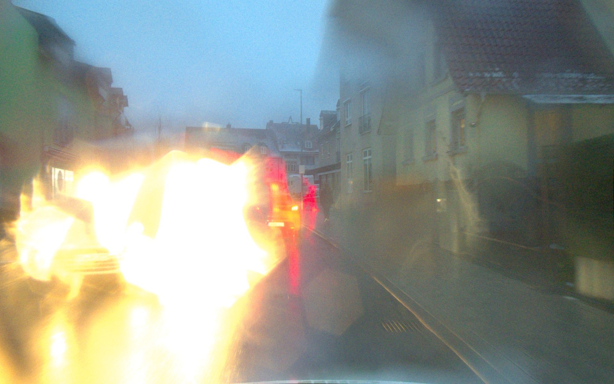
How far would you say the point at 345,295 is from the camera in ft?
25.5

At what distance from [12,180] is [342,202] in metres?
21.7

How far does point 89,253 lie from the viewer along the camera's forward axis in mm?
8236

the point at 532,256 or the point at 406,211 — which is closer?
the point at 532,256

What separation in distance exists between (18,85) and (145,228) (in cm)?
1776

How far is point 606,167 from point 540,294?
183 cm

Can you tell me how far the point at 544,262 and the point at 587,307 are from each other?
162cm

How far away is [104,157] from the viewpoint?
35056 millimetres

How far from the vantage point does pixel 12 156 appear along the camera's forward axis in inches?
882

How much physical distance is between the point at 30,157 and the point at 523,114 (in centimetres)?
2004

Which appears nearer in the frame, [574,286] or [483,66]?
[574,286]

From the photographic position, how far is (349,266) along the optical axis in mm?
10448

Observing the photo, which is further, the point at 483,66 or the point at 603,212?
the point at 483,66

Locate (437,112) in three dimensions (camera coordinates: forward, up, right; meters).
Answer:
(17.18, 2.41, 4.18)

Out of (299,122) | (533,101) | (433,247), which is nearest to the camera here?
(433,247)

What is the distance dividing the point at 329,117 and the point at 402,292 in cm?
4961

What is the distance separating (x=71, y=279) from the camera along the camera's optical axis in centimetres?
810

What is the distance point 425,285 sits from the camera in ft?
26.4

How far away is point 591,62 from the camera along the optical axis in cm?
1516

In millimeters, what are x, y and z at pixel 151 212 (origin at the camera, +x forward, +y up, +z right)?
(9449, -414, -2931)

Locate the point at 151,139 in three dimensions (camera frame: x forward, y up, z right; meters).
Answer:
(46.94, 4.28, -14.59)

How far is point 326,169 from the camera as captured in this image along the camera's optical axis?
2081 inches

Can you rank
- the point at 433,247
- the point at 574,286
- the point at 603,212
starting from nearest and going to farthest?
the point at 603,212
the point at 574,286
the point at 433,247
